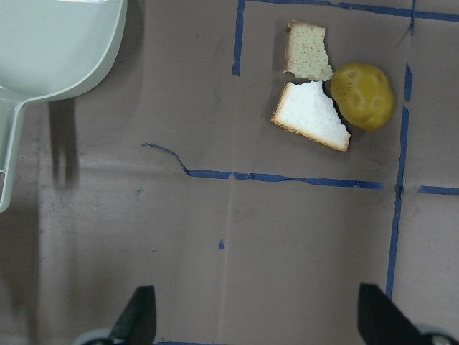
Looking at this image, if the gripper moves 17 cm forward, will the fingertips travel beyond the dustpan at pixel 59,44? (Y/N) -> N
In this wrist camera shot, should the dustpan at pixel 59,44 be moved to the right or to the left to line up with the gripper? -> right
left or right: which way does the white bread slice at pixel 305,111 go to reach the dustpan at pixel 59,44? -> left
